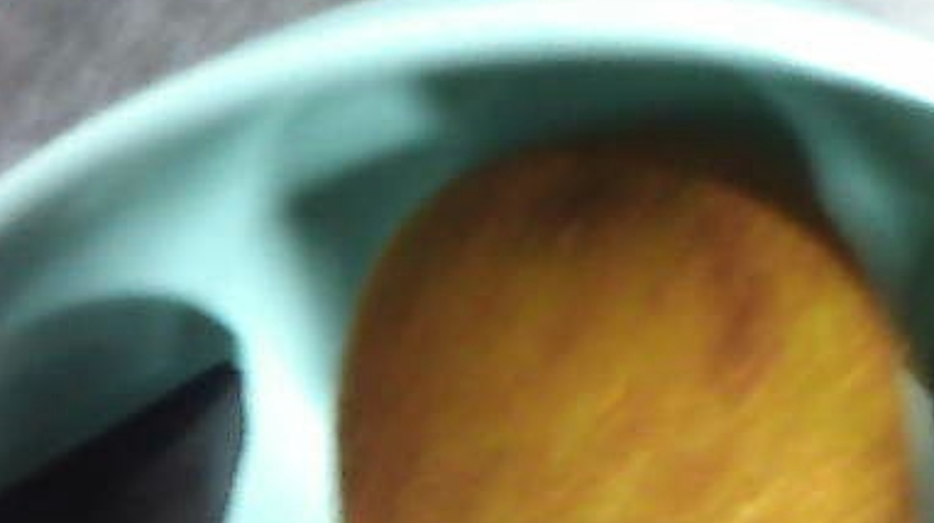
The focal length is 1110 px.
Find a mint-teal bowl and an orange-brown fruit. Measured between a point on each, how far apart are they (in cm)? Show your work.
Mint-teal bowl: pixel (531, 35), depth ≈ 7.2 cm
Orange-brown fruit: pixel (627, 441), depth ≈ 9.1 cm
Offset in the image plane ≈ 3.3 cm
Depth offset = 9.1 - 7.2 = 1.9 cm
Distance = sqrt(offset in the image plane^2 + depth offset^2) = sqrt(3.3^2 + 1.9^2) = 3.8 cm
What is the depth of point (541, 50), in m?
0.098
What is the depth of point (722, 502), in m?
0.092
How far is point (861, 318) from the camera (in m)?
0.101
